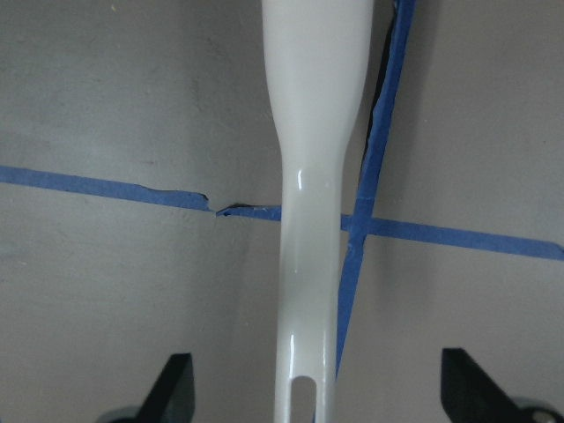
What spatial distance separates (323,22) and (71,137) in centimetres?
15.1

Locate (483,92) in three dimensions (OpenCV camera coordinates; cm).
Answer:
(9.4, -5.7, 19.1)

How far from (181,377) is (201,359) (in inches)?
5.70

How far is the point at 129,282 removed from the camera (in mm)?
248

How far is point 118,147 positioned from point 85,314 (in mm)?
115

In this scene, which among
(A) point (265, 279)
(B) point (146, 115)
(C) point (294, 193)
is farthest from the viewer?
(A) point (265, 279)

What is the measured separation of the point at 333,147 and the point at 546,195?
0.130 meters

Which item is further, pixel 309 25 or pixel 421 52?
pixel 421 52

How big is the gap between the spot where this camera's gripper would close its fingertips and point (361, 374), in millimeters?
114

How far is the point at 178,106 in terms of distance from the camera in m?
0.206

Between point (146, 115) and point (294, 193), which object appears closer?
point (294, 193)

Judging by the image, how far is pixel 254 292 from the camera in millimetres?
243

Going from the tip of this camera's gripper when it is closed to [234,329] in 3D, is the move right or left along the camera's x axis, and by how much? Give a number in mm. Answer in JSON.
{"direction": "left", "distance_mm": 42}

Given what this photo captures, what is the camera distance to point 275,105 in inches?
5.90

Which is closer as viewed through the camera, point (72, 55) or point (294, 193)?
point (294, 193)

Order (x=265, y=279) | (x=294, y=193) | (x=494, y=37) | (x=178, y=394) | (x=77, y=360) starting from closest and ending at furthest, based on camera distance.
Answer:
(x=178, y=394) < (x=294, y=193) < (x=494, y=37) < (x=265, y=279) < (x=77, y=360)

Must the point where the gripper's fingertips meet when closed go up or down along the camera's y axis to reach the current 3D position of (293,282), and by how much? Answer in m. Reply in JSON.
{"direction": "up", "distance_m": 0.032}

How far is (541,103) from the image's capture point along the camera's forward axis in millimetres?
190

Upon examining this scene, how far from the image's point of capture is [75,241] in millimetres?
241

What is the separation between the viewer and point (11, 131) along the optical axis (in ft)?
0.718

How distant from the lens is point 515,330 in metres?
0.237

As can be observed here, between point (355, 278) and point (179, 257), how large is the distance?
103 mm

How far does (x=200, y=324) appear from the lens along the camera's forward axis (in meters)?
0.256

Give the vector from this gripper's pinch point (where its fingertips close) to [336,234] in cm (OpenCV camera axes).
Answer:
(0.8, -5.0, -0.7)

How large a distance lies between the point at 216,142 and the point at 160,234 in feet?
0.213

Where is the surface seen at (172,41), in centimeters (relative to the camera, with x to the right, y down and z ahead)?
(-5.3, -8.2, 19.5)

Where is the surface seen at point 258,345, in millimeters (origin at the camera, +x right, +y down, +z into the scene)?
(-15, 83, 258)
